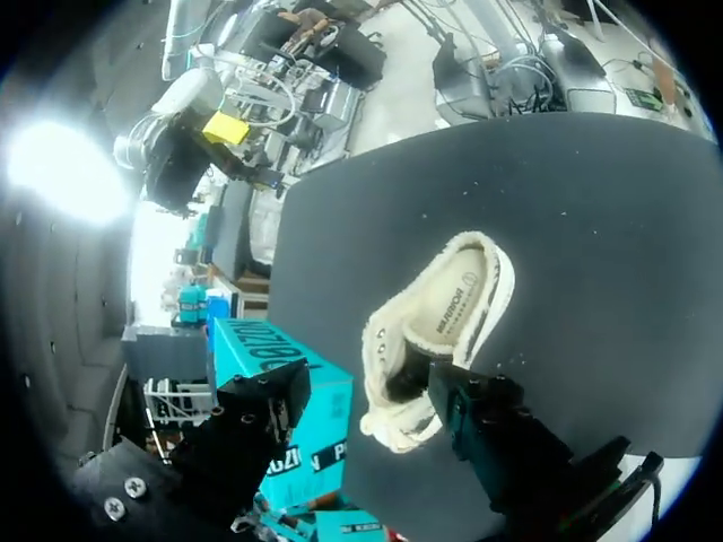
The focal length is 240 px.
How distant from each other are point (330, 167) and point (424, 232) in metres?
0.303

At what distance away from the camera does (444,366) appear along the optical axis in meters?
0.096

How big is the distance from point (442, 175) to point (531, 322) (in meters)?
0.205

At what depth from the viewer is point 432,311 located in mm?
242

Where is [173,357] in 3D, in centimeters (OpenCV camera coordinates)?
(-135.8, 54.7, 117.6)

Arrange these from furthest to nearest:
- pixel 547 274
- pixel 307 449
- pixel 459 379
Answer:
pixel 307 449
pixel 547 274
pixel 459 379

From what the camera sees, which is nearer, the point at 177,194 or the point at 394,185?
the point at 177,194

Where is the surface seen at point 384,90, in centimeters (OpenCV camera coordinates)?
(12.9, -152.5, 149.5)

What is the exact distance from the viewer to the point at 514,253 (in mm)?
210

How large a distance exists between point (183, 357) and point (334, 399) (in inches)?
61.83

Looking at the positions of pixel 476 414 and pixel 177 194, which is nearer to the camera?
pixel 476 414

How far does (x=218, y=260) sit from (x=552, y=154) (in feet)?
6.239

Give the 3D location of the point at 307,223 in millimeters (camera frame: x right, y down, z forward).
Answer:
(-136, -124, 511)

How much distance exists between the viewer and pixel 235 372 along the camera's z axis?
572mm

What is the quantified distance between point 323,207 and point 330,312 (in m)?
0.215

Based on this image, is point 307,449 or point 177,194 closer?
point 177,194

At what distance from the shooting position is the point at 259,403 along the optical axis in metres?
0.064

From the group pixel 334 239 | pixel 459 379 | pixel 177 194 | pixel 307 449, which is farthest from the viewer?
pixel 334 239

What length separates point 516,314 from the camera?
20.2 centimetres

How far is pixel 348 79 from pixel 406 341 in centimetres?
221.9

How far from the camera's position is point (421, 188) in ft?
0.980

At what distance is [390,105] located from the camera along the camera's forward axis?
143.4 centimetres

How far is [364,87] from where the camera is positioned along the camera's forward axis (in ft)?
5.351
